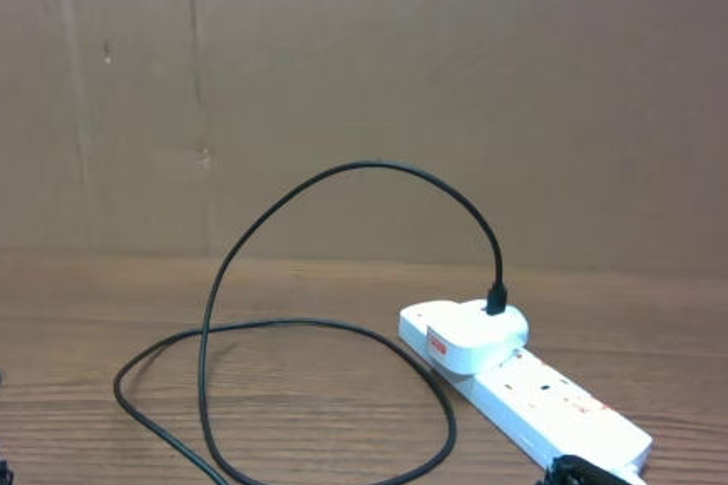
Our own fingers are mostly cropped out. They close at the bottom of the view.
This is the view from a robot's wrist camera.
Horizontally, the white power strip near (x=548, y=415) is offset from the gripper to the right.
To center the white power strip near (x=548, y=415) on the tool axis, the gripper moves 16.6 cm right and 14.9 cm down.
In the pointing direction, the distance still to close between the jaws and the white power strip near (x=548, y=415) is 20.7 cm.
